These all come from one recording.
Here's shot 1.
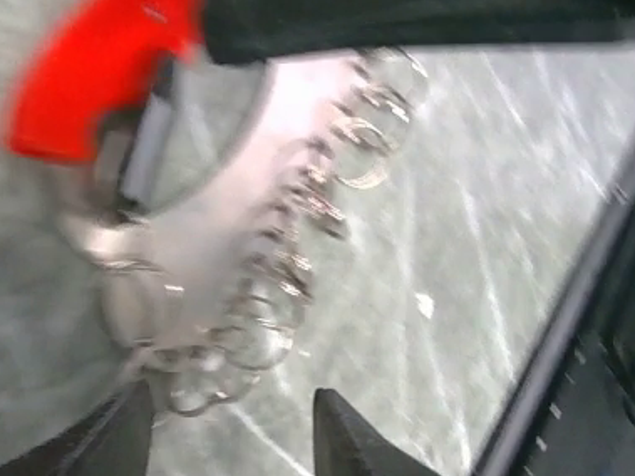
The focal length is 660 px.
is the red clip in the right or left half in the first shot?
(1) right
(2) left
2

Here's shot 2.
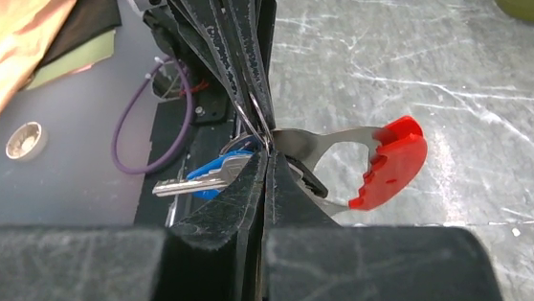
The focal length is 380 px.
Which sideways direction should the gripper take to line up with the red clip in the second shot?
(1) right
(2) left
1

